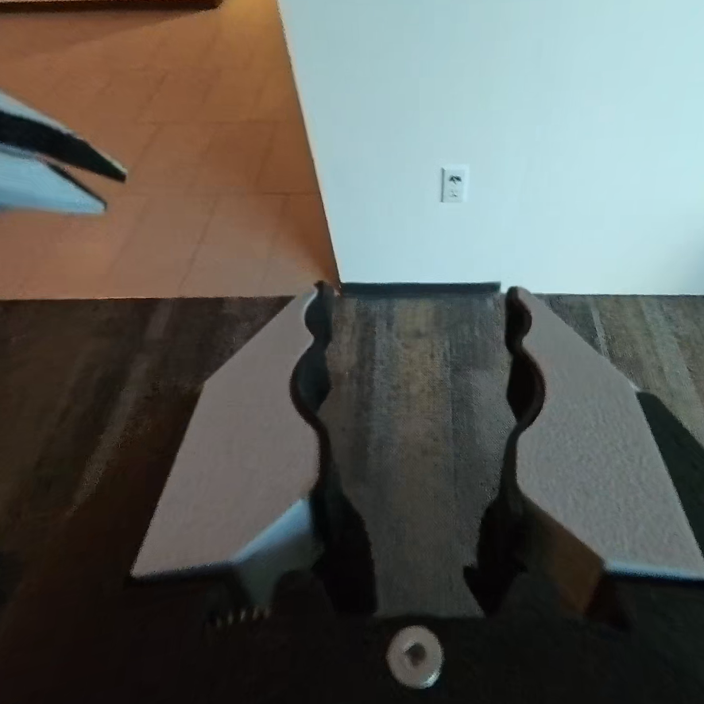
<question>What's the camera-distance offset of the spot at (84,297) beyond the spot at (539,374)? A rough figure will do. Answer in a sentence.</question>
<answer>Subtracting the depth of the spot at (539,374) from that of the spot at (84,297) gives 6 ft.</answer>
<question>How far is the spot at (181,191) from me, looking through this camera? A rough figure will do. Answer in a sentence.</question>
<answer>The estimated depth of the spot at (181,191) from the camera is 7 ft.</answer>
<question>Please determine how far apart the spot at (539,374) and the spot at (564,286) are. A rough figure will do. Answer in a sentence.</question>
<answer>The distance from the spot at (539,374) to the spot at (564,286) is 5 ft.</answer>
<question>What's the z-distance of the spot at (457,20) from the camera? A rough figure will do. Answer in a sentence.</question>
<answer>The photo places the spot at (457,20) at a depth of 3 ft.</answer>
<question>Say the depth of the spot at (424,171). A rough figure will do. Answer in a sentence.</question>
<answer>The camera is separated from the spot at (424,171) by 4 ft.</answer>
